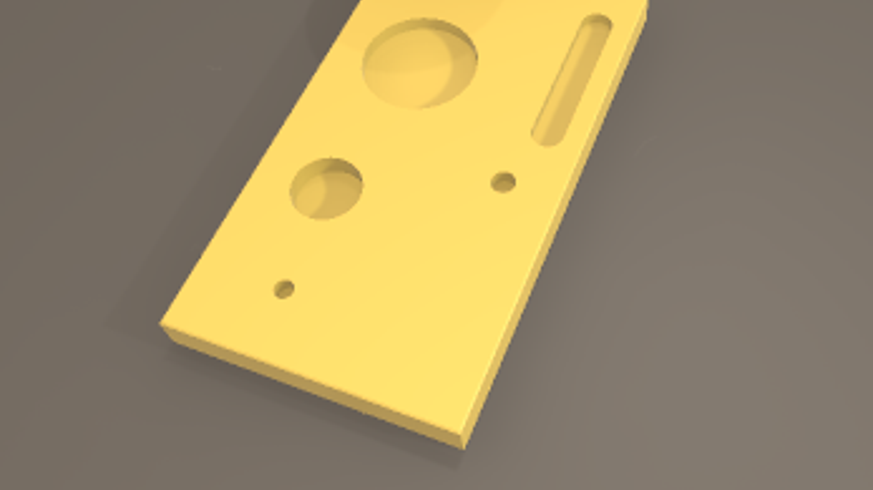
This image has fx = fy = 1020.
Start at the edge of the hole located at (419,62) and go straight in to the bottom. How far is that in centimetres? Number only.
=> 0.4
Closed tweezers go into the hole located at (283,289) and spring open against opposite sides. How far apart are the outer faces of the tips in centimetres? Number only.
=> 0.5
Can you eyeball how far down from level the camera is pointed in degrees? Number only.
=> 60
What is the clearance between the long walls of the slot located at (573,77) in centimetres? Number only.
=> 0.8
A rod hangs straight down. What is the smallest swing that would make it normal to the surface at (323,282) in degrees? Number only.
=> 0
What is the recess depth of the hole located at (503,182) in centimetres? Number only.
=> 0.4
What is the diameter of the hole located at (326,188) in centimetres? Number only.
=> 1.8
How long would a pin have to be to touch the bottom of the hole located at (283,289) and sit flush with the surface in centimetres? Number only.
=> 0.4
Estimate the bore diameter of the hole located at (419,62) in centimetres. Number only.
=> 3.1
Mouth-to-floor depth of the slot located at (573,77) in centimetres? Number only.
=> 0.3
